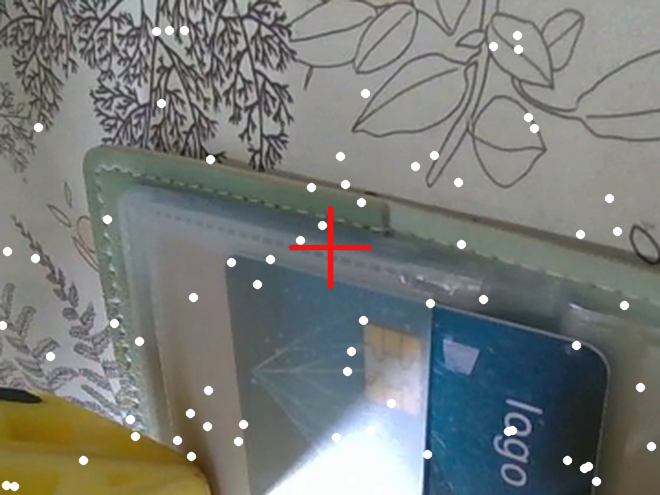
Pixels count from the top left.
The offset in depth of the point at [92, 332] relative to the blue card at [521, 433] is seven centimetres.
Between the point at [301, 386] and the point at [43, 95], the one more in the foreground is the point at [301, 386].
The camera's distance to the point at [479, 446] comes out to nine centimetres.
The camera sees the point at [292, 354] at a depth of eleven centimetres.
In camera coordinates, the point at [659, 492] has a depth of eight centimetres.
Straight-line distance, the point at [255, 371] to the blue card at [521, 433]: five centimetres.
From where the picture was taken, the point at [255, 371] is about twelve centimetres away.
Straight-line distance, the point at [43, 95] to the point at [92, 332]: five centimetres.
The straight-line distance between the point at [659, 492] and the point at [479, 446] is two centimetres.
